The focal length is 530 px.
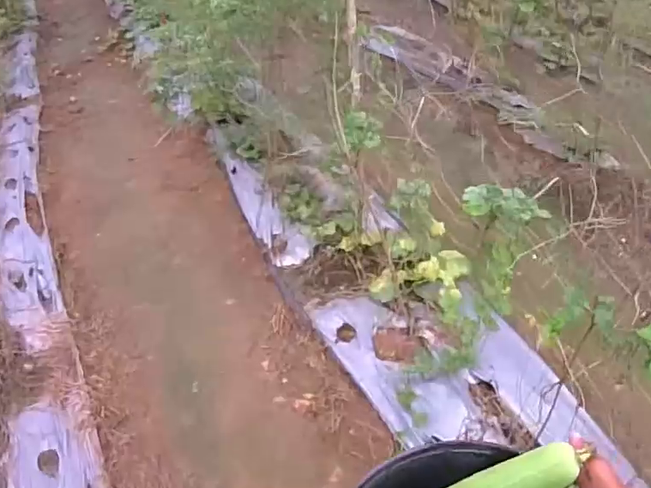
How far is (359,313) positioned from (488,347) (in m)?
0.434

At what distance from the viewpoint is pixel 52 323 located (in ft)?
5.792

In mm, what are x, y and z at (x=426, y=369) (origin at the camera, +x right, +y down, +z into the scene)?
(304, 377, 1534)

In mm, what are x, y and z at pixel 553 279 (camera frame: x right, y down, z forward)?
(511, 70, 1103)

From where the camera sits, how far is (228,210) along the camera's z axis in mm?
2262

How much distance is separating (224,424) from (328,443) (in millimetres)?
346

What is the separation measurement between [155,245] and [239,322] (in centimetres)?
63.6

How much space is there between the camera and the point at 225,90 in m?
2.418

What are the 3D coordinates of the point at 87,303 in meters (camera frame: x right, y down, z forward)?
(-0.952, 0.212, 1.944)

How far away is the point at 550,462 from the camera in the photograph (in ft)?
1.514

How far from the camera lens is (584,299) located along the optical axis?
1.043 meters

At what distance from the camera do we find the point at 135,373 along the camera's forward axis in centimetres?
170.5

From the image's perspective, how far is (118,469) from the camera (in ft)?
4.673

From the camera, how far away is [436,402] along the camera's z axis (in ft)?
4.704

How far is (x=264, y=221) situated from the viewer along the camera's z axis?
2.137 m
